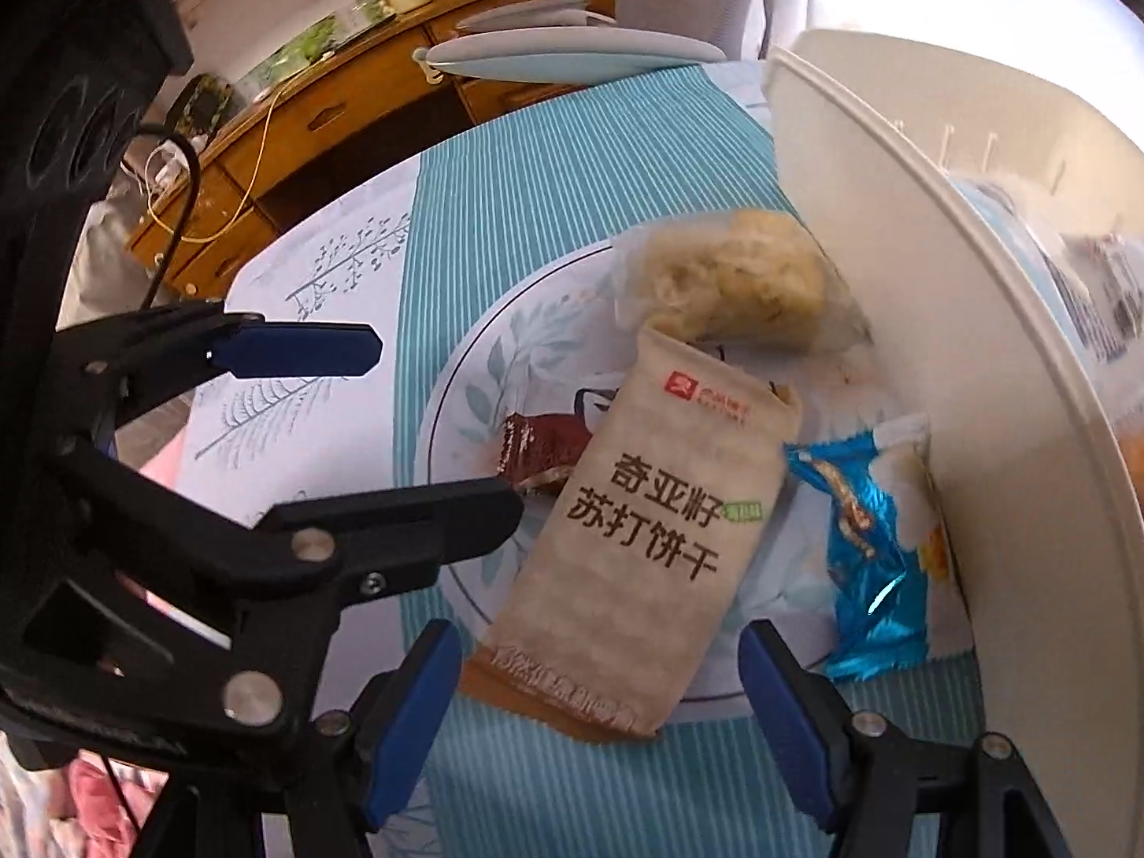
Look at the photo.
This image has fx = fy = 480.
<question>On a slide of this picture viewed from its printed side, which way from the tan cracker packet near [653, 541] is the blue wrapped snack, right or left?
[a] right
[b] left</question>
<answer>a</answer>
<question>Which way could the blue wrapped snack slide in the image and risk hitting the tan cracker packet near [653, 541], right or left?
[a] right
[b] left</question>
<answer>b</answer>
